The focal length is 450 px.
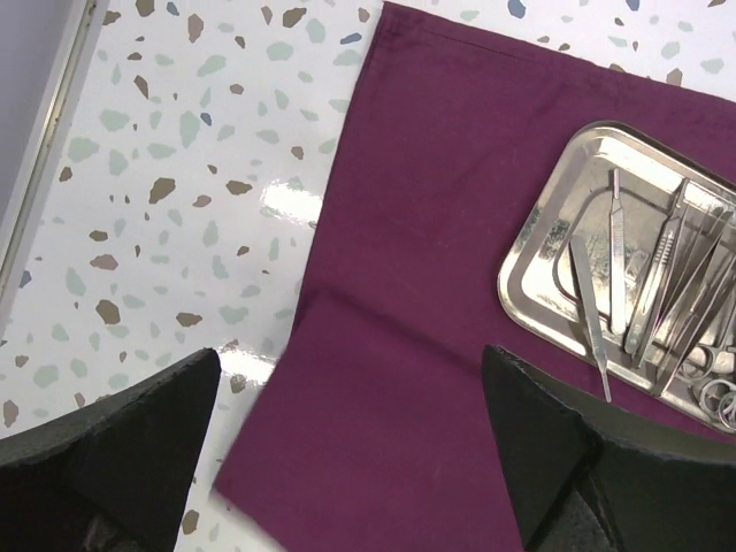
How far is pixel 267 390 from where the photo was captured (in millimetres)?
342

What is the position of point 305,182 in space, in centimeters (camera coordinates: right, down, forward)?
(-5.3, -7.3, 33.7)

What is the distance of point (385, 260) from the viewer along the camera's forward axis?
0.338 meters

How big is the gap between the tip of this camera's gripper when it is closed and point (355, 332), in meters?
0.192

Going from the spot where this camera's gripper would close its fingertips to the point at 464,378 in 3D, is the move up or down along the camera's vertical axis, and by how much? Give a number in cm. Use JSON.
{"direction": "down", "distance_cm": 5.1}

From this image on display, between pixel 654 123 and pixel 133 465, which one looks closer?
pixel 133 465

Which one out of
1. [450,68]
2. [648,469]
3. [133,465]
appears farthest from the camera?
[450,68]

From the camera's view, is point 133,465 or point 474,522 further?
point 474,522

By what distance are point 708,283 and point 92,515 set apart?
15.70 inches

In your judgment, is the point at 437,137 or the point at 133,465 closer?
the point at 133,465

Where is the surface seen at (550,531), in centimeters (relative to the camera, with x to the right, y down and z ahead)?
(3.8, 5.4, 9.5)

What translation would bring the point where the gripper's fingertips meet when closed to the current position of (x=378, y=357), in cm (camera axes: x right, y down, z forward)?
(1.1, 3.4, 19.2)

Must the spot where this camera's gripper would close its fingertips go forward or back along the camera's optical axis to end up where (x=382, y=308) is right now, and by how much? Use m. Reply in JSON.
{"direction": "forward", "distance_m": 0.191}

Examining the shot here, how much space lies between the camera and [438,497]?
0.345 meters

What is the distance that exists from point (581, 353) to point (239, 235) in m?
0.273

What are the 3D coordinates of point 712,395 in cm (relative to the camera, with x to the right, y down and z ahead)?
(25.8, 8.8, 33.9)

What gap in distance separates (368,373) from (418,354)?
40 millimetres

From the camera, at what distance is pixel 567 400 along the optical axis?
0.096 meters

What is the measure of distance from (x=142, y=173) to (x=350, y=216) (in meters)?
0.162

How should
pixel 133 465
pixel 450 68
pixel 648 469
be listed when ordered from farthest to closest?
1. pixel 450 68
2. pixel 133 465
3. pixel 648 469

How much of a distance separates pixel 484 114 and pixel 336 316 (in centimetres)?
18.8

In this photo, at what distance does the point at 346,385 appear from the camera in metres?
0.342

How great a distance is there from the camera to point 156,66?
334mm

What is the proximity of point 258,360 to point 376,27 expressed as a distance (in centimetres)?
26.6

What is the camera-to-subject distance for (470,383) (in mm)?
341

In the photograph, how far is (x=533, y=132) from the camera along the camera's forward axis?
33.3 centimetres

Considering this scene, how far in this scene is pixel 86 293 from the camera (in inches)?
13.40
